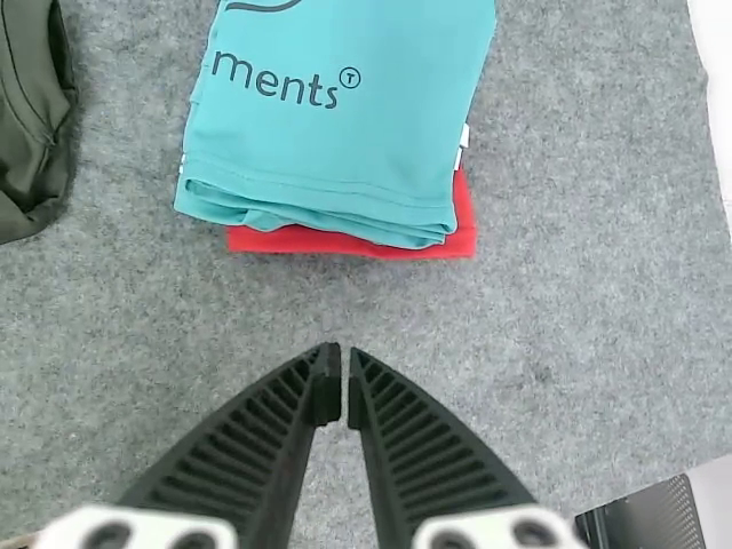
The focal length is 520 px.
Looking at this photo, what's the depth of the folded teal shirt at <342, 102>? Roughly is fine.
About 0.27 m.
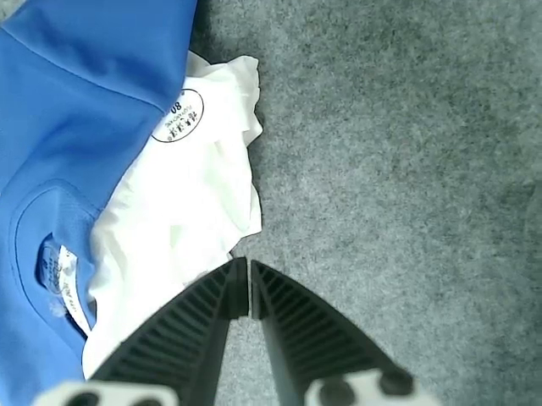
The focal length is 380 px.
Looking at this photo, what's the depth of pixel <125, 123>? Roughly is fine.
About 0.19 m.
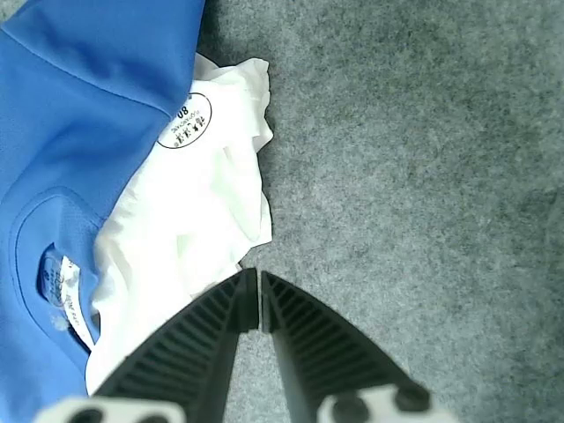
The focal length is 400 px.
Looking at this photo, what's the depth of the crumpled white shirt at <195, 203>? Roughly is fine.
About 0.20 m.
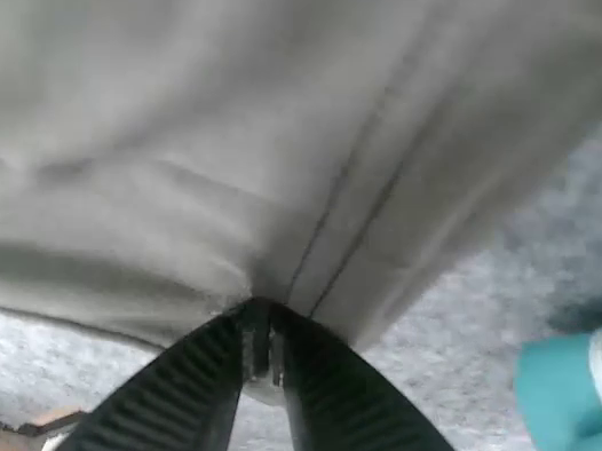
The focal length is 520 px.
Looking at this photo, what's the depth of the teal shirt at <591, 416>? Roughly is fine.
About 0.11 m.
